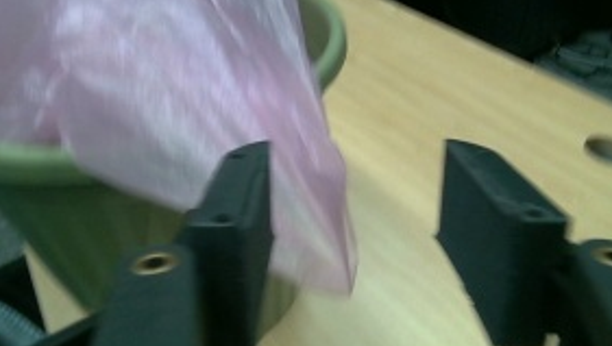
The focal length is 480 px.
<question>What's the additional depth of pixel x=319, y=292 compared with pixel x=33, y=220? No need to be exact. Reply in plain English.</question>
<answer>How much farther pixel x=319, y=292 is than pixel x=33, y=220 from the camera: 0.15 m.</answer>
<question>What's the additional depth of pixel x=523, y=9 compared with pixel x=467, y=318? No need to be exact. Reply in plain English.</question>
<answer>How much farther pixel x=523, y=9 is than pixel x=467, y=318 from the camera: 1.35 m.</answer>
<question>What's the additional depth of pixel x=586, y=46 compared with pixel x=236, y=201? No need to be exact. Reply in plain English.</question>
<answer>How much farther pixel x=586, y=46 is than pixel x=236, y=201 from the camera: 1.95 m.</answer>
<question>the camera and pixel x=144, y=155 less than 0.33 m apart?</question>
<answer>Yes.</answer>
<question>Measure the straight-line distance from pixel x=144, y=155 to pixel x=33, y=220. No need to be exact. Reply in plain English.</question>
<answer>A string stretched from pixel x=144, y=155 to pixel x=33, y=220 would measure 0.07 m.</answer>
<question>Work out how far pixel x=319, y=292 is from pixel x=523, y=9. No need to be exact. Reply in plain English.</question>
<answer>In the real scene, pixel x=319, y=292 and pixel x=523, y=9 are separated by 1.70 m, point to point.</answer>
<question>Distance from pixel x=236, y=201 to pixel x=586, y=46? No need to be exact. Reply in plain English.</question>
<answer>Between pixel x=586, y=46 and pixel x=236, y=201, the distance is 2.39 m.</answer>
